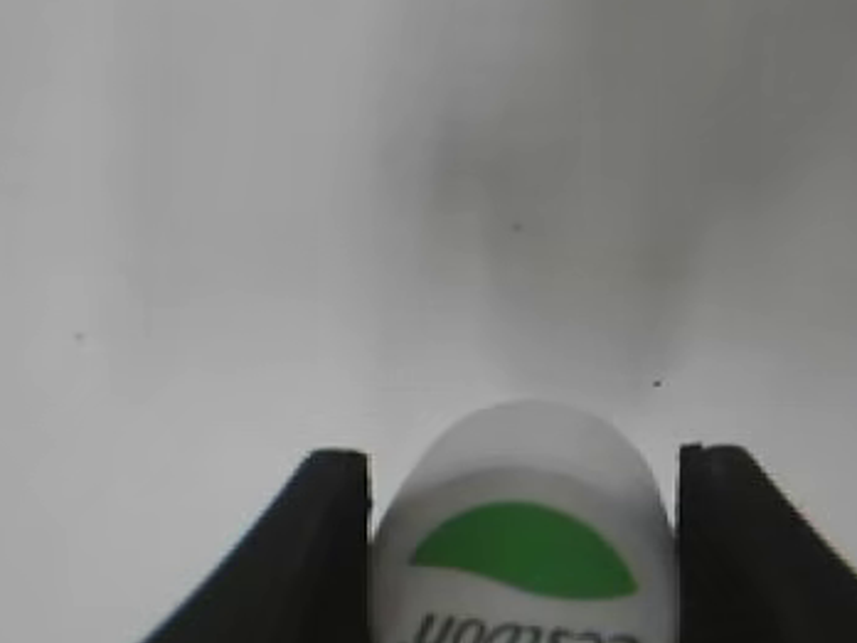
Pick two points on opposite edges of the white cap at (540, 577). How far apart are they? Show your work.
True size ≈ 2.7 cm
Opposite edges: (373, 577), (673, 577)
Size in pixels = 673 - 373 = 300 px
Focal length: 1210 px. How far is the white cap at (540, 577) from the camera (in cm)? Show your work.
Distance from the camera = focal length × true size / size in pixels = 1210 × 2.7 / 300 = 10.9 cm
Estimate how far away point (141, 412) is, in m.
0.165
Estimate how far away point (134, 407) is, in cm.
16.5
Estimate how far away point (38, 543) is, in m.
0.172
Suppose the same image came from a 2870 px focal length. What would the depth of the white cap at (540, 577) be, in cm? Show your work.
Distance from the camera = focal length × true size / size in pixels = 2870 × 2.7 / 300 = 25.8 cm
